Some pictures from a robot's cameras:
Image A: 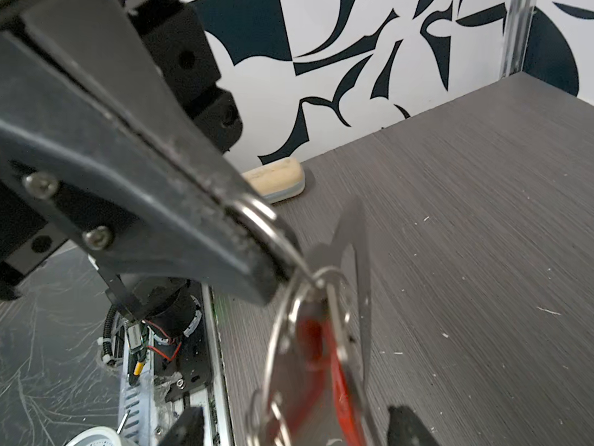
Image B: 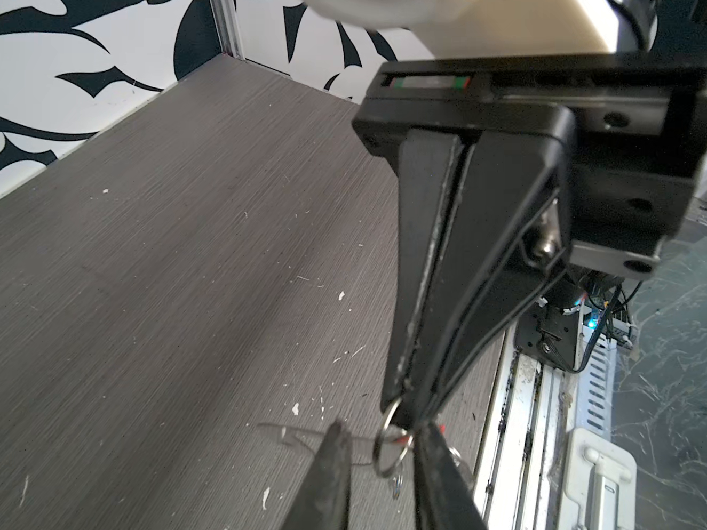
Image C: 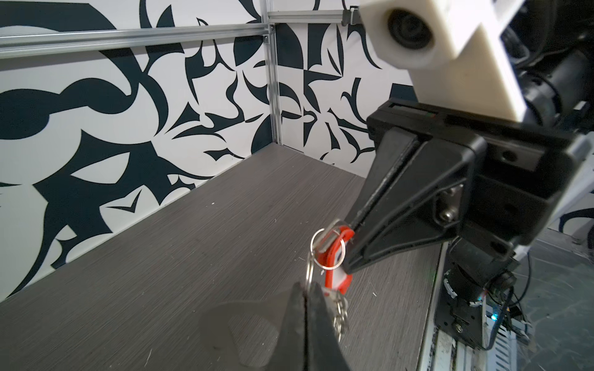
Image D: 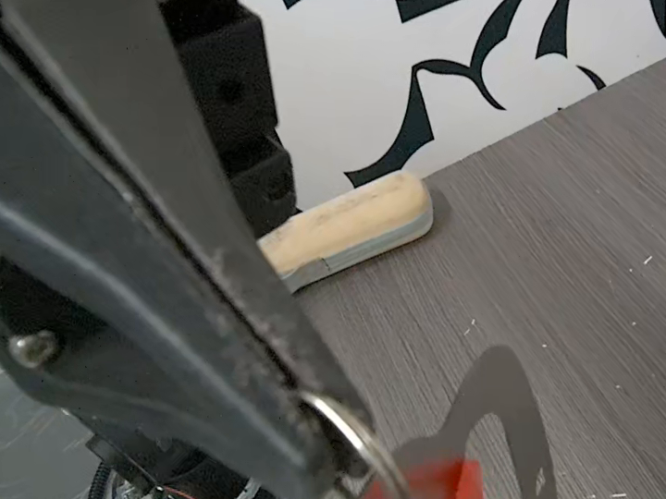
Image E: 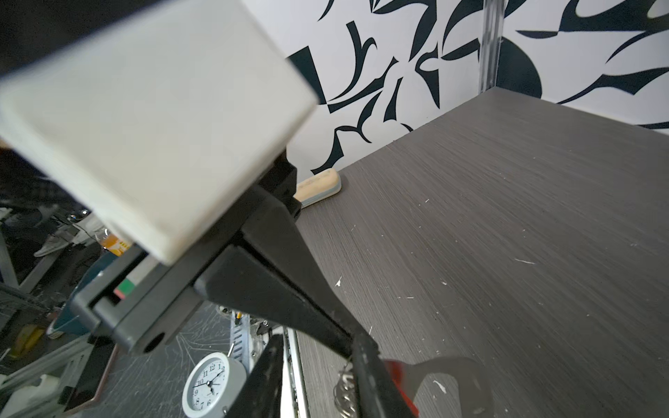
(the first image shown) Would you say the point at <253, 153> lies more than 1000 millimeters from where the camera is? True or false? false
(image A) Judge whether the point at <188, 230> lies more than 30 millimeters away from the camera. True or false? true
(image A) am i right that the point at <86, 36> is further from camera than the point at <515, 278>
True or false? false
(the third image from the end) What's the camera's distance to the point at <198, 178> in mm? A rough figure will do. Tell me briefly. It's roughly 736 millimeters from the lens.
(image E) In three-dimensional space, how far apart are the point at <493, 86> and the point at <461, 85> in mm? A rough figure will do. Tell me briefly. Roughly 90 millimeters in a straight line.
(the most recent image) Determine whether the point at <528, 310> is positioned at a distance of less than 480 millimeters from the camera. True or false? true
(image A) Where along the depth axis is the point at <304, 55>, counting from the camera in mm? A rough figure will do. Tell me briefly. It's roughly 671 millimeters from the lens.
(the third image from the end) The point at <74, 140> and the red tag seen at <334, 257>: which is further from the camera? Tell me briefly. The point at <74, 140> is the farther one.
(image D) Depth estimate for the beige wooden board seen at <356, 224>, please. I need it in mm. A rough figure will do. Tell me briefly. Depth: 613 millimeters.
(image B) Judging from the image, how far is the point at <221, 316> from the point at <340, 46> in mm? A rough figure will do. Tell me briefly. About 553 millimeters apart.
